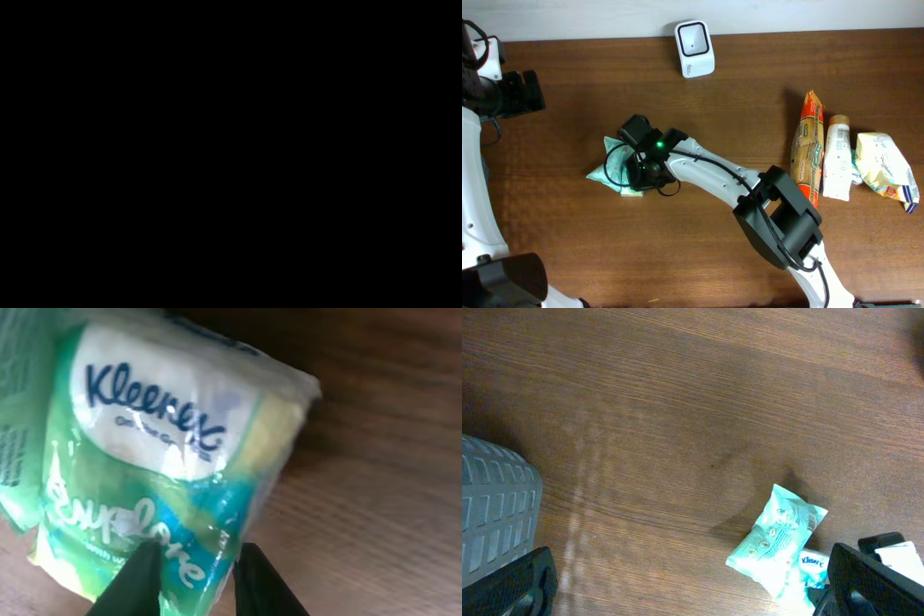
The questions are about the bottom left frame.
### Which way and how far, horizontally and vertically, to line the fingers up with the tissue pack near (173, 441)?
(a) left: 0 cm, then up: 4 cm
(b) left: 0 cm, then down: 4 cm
a

